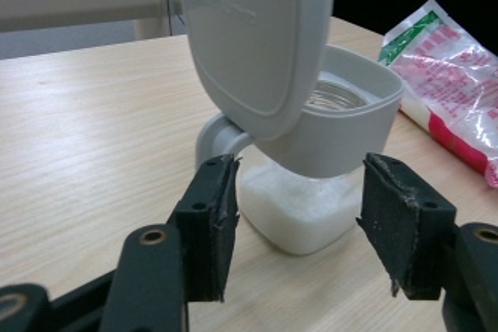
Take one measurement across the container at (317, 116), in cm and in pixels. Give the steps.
True size ≈ 8.7 cm
Edge pixels: (215, 117), (398, 100)
Size in the image = √((398 - 215)² + (117 - 100)²) = 184 px
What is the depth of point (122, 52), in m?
0.425
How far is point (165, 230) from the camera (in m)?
0.072
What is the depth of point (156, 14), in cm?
155.9
